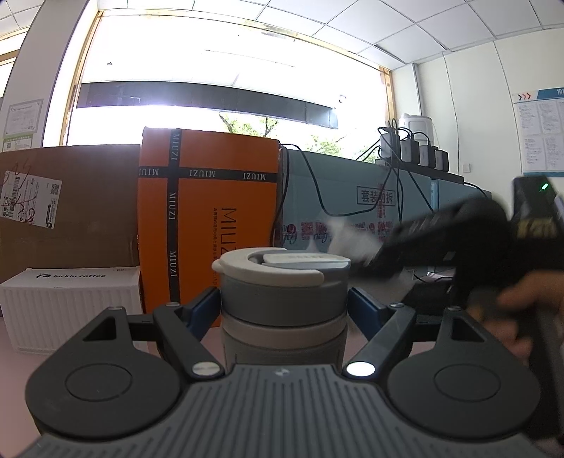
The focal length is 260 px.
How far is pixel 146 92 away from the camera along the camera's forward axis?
2783 millimetres

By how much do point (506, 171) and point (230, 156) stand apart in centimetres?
250.0

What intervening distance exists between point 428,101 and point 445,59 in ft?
1.883

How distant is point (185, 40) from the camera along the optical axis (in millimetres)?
2117

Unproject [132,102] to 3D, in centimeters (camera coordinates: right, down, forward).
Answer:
(-194.7, -164.3, 272.5)

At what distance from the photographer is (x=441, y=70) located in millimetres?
2116

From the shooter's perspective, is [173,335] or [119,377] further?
[173,335]

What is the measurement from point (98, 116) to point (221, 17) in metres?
2.011

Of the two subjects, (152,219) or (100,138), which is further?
(100,138)

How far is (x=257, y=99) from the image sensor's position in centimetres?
348.7

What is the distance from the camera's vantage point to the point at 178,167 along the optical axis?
1.047 feet

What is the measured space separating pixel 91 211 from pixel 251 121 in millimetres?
3571

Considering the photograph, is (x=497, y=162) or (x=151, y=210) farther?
(x=497, y=162)

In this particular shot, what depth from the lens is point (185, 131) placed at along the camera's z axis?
0.316 meters

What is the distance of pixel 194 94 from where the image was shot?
10.144ft

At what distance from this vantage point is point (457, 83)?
6.476ft

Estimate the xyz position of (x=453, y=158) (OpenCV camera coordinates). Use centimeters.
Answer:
(173.1, -71.8, 220.2)

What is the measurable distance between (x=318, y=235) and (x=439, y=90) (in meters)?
2.838

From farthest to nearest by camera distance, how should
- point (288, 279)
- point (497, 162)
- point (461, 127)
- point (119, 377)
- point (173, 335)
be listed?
point (461, 127) > point (497, 162) > point (288, 279) > point (173, 335) > point (119, 377)

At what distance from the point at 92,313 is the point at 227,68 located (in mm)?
3424

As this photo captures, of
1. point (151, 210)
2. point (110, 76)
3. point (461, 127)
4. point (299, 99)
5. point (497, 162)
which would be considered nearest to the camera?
point (151, 210)

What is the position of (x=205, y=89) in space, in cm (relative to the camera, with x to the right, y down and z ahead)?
(-106.1, -191.8, 314.8)

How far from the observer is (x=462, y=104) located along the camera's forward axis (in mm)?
1987
